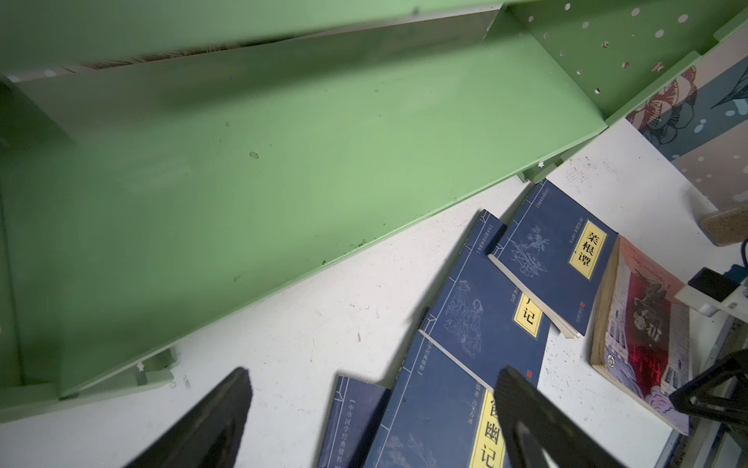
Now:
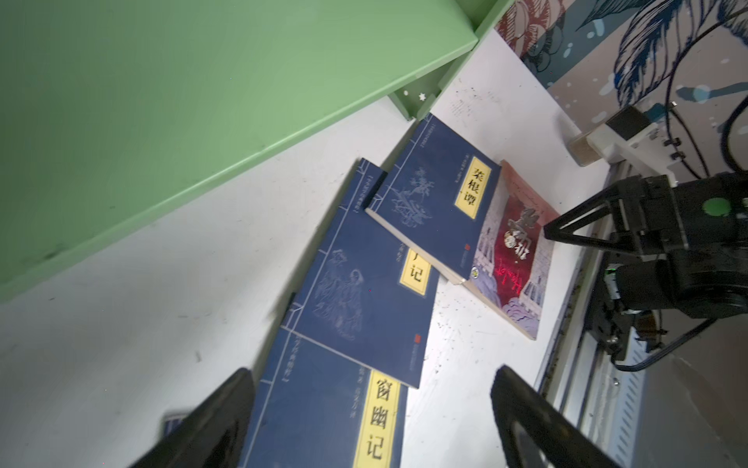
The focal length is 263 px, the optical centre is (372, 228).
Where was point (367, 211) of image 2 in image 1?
[489, 256]
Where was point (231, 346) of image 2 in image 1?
[380, 336]
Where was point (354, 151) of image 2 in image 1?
[476, 203]
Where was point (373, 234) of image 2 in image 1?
[492, 273]
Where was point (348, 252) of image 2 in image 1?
[471, 284]
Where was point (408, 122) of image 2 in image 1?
[523, 183]
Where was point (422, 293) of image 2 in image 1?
[534, 335]
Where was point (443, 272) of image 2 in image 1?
[555, 321]
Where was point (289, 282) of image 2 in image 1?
[422, 299]
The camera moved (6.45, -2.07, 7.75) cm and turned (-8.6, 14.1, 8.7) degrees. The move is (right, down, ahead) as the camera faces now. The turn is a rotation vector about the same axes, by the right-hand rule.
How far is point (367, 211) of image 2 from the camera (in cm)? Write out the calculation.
Same point in image 1: (489, 256)
Lens distortion: small
Without the rotation = (489, 256) rotated by (8.6, -14.1, -8.7) degrees = (418, 204)
Shift in x = 418 - 367 = 51 px
Pixels from centre = 418 - 372 = 46 px
Depth = (focal length · move right - pixels from centre · move ahead) / shift = (263 · 6.45 - 46 · 7.75) / 51 = (1696.35 - 356.5) / 51 = 1339.85 / 51 = 26.3 cm
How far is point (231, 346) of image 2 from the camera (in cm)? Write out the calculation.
Same point in image 1: (380, 336)
Lens distortion: small, but non-square pixels can throw off triangulation
Depth ≈ 21.1 cm
